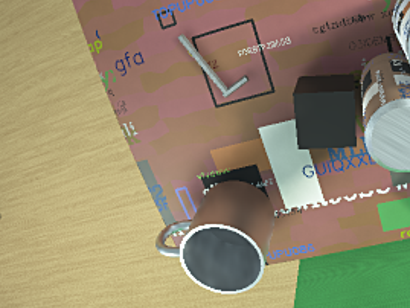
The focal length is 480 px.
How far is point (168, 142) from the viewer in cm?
49.1

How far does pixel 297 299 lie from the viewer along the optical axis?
3.152 feet

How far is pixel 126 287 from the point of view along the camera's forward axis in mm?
1799

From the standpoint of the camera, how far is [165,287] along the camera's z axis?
1747 mm

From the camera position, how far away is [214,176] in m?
0.494

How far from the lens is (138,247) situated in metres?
1.694
